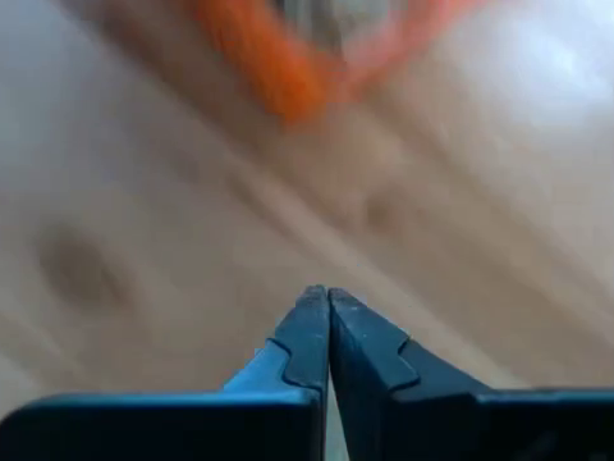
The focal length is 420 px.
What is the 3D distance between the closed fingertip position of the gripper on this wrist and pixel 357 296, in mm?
39

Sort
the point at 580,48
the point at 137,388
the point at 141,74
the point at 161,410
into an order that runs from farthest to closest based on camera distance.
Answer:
the point at 580,48 → the point at 141,74 → the point at 137,388 → the point at 161,410

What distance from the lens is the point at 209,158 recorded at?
5.76 inches

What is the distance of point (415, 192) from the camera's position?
15.9 cm

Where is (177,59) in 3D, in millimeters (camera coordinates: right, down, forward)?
(-48, -63, 152)

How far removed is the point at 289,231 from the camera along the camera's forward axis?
0.480ft

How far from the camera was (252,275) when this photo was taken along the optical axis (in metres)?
0.140

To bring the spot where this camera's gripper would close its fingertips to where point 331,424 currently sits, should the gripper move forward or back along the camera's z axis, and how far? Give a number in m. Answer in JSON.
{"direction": "forward", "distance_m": 0.025}

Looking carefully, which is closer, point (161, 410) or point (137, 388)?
point (161, 410)

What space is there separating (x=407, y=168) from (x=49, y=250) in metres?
0.128

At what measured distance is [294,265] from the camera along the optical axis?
0.472 feet

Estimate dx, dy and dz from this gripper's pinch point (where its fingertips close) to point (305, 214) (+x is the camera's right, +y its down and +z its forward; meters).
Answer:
(-0.007, -0.025, 0.039)

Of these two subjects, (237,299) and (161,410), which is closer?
(161,410)

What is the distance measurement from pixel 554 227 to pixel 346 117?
9.4 cm

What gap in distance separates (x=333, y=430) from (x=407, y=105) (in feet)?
0.404

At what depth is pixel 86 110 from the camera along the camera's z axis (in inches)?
5.56

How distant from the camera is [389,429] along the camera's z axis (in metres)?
0.060

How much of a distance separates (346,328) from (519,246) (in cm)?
11.1

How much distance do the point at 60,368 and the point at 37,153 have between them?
71 mm

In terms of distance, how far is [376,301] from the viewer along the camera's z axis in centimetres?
14.7

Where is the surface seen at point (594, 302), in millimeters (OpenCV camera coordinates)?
(111, 28, 164)

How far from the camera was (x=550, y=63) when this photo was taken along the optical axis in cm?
18.6

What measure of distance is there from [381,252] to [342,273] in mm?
17

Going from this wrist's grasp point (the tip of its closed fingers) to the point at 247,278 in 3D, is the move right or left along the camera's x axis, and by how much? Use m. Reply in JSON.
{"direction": "left", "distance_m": 0.026}

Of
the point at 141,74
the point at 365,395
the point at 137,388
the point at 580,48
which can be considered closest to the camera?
the point at 365,395

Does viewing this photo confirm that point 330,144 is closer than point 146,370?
No

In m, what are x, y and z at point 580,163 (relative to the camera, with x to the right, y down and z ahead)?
(0.114, -0.028, 0.178)
